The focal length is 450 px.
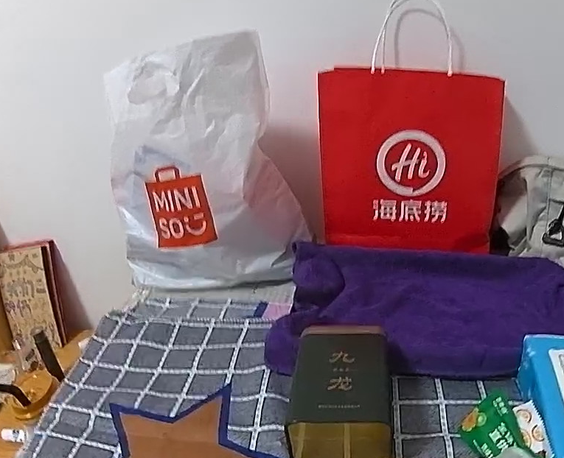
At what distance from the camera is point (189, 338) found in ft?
1.684

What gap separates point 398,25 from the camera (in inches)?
23.66

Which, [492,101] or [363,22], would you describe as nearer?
[492,101]

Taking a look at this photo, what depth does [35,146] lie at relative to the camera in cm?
77.0

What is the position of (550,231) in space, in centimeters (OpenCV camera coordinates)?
(35.8, -1.2, 54.1)

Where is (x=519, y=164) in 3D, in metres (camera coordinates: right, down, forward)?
(0.316, -0.104, 0.562)

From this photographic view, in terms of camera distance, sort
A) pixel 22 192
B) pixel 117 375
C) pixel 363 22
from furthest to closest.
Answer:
pixel 22 192 → pixel 363 22 → pixel 117 375

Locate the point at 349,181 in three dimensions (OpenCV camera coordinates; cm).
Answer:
(8.4, -6.2, 58.3)

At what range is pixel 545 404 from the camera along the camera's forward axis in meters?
0.290

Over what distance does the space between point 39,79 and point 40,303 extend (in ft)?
1.414

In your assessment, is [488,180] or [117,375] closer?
[117,375]

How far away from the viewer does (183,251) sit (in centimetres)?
56.5

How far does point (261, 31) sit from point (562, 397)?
610mm

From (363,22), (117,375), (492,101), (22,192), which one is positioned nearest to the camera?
(117,375)

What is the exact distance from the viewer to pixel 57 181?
79.0cm

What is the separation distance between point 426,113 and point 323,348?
12.57 inches

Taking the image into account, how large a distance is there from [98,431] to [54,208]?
558mm

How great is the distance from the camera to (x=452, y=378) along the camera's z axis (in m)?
0.404

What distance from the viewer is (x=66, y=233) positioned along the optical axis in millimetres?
830

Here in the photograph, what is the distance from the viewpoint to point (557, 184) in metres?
0.530

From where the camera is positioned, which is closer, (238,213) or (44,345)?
(238,213)

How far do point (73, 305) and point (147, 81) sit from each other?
23.13 inches

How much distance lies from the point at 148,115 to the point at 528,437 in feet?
1.645
